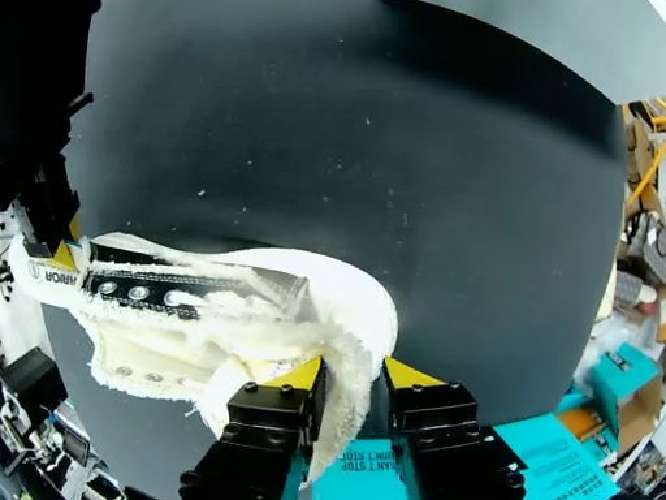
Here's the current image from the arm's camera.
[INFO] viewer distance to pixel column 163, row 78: 160 millimetres
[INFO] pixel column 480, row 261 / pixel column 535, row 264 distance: 57 millimetres
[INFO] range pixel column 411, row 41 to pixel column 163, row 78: 196 millimetres
